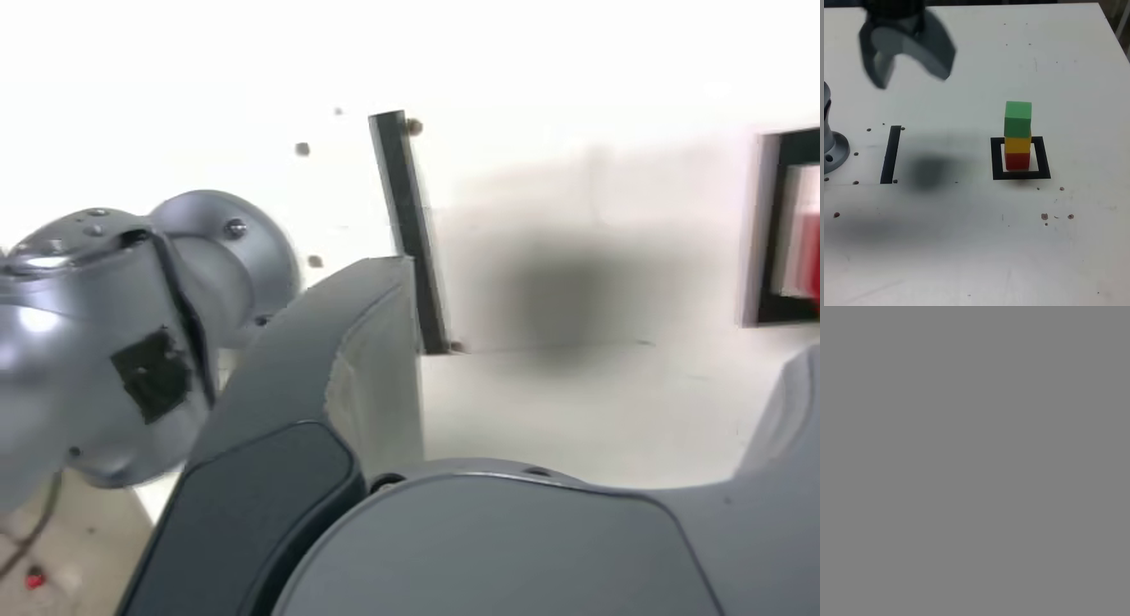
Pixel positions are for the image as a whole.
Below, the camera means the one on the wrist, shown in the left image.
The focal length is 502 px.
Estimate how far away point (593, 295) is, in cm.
29.1
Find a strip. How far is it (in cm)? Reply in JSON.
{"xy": [410, 231], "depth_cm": 29.1}
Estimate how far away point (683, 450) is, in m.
0.328
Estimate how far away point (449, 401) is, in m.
0.341
